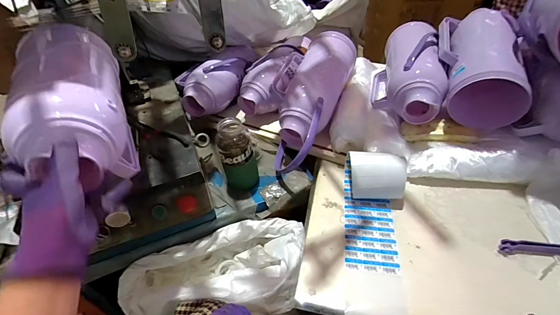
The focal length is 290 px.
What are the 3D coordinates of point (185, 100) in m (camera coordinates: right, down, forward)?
(-0.280, -0.170, 0.863)

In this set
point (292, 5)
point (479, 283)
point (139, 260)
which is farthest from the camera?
point (292, 5)

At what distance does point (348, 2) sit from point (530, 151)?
3.341 feet

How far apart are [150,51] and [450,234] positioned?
1105mm

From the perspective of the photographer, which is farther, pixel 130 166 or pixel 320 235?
pixel 320 235

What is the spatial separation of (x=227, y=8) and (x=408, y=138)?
648mm

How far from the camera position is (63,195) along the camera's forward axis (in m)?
0.29

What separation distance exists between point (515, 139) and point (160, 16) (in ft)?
3.67

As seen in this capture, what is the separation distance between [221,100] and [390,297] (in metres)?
0.69

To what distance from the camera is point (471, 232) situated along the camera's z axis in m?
0.67

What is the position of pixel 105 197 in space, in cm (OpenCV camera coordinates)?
(-22.8, 5.2, 38.0)

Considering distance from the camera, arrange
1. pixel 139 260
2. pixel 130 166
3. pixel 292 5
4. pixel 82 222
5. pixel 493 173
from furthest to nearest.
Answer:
pixel 292 5
pixel 493 173
pixel 139 260
pixel 130 166
pixel 82 222

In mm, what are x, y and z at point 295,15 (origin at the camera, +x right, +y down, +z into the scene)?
(50, -443, 904)

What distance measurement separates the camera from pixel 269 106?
0.91m

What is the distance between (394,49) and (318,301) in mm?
752

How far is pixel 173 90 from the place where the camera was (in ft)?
2.85

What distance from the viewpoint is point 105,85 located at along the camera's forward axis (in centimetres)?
46.4

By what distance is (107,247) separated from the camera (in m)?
0.63

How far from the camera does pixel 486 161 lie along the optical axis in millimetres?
764

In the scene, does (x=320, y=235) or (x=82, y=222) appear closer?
(x=82, y=222)

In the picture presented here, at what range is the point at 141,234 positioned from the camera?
0.66m

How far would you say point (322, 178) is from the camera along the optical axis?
2.499 ft
